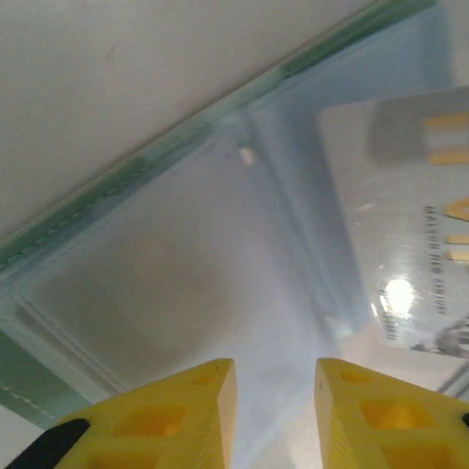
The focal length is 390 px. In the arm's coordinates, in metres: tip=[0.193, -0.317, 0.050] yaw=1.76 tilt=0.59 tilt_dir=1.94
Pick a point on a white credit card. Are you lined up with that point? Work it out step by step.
White credit card: at (458, 181)
Spot straight below the gripper: (218, 318)
Gap right in the picture ≈ 0.038 m
Gap up in the picture ≈ 0.046 m
Picture right, in the arm's axes = (cos(yaw), sin(yaw)) = (cos(1.76), sin(1.76)) = (-0.188, 0.982)
Picture up, in the arm's axes = (-sin(yaw), cos(yaw)) = (-0.982, -0.188)
Move = gap right · picture right + gap up · picture up = 0.038 · (-0.188, 0.982) + 0.046 · (-0.982, -0.188) = (-0.052, 0.029) m
Target = tip + move = (0.193, -0.317) + (-0.052, 0.029) = (0.141, -0.288) m
Distance to move = √((-0.052)² + 0.029²) = 0.060 m
Lined up (within 0.02 m)? 0.060 ≥ 0.02, so no
